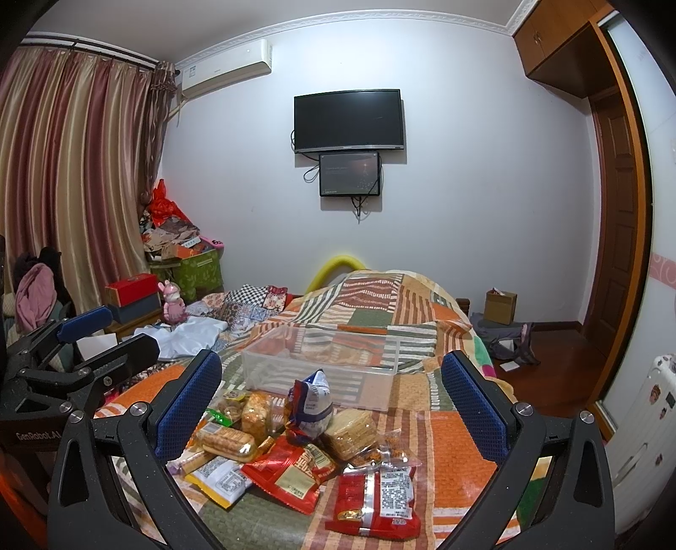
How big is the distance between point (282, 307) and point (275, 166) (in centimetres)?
108.3

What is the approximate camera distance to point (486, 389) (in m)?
0.077

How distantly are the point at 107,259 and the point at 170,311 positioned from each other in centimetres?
89.3

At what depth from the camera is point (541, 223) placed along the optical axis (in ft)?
4.644

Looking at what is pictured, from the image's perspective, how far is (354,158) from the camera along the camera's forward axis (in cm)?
153.6

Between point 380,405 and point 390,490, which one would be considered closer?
point 390,490

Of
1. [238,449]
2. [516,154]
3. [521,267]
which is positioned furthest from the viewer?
[521,267]

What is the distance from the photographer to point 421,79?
1.329 metres

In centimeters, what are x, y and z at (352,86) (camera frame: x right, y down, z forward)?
(15.6, -134.9, 144.5)

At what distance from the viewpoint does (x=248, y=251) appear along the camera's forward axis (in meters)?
1.953

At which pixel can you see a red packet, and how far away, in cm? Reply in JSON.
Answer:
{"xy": [376, 499], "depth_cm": 18.8}

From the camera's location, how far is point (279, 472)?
0.212 m

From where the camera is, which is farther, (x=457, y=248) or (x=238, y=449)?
(x=457, y=248)

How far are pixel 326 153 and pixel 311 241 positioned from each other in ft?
2.034

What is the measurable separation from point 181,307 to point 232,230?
0.947 meters

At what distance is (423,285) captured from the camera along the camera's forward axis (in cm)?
92.7

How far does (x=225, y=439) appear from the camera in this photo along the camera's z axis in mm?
252

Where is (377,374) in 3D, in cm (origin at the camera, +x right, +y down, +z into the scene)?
(6.8, 13.5, 35.8)
